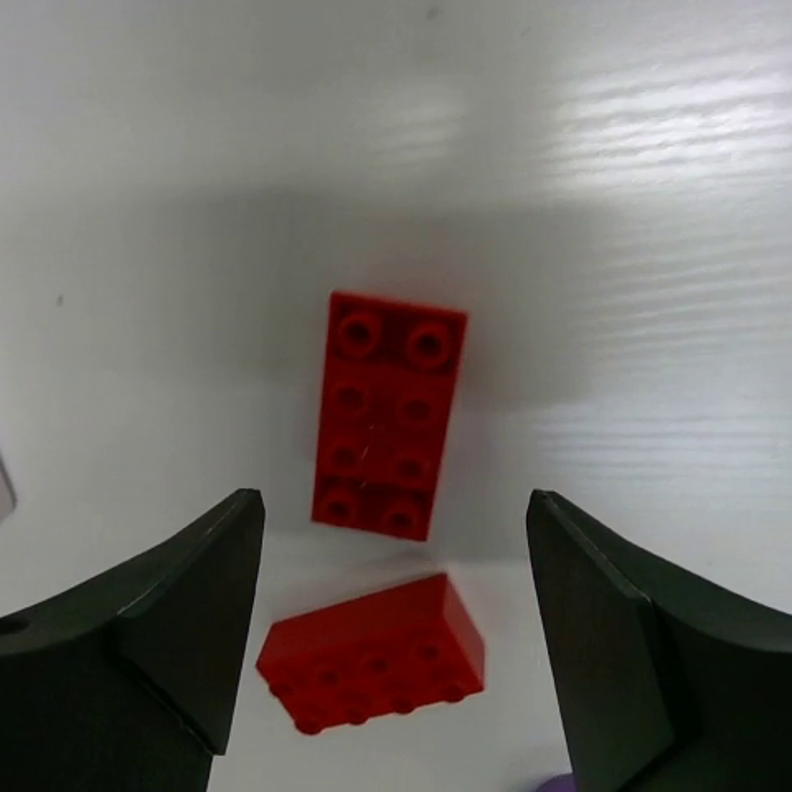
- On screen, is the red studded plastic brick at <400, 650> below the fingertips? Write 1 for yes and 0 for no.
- 1
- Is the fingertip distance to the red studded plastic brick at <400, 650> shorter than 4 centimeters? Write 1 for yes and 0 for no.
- 0
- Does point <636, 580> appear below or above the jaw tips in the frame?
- below
